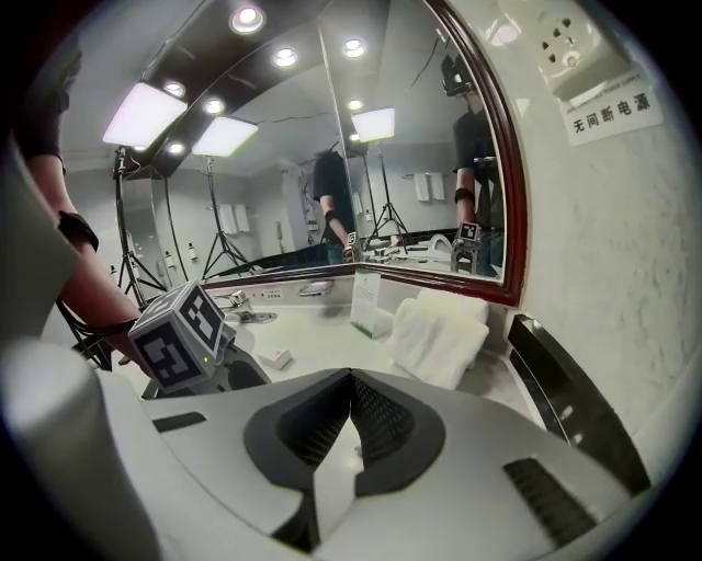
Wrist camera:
What depth does the camera see the spot at (258, 250) at? (in meters) Answer in JSON.
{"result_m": 2.13}

For this image, determine the depth of the spot at (270, 174). (in meters) Answer in JSON.
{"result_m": 1.84}

Which has the larger distance to the camera, the spot at (262, 219) or the spot at (391, 332)? Answer in JSON.
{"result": "spot at (262, 219)"}

